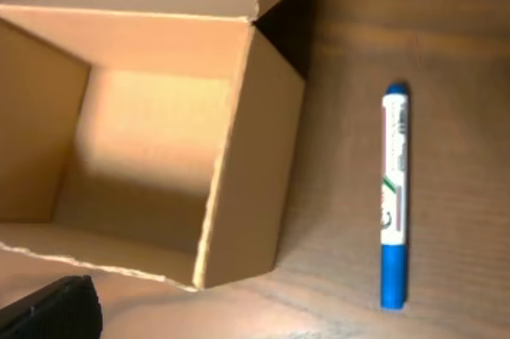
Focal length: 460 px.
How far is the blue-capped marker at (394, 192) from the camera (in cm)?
28.1
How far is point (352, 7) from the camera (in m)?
0.330
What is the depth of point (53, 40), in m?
0.326
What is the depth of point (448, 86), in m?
0.302
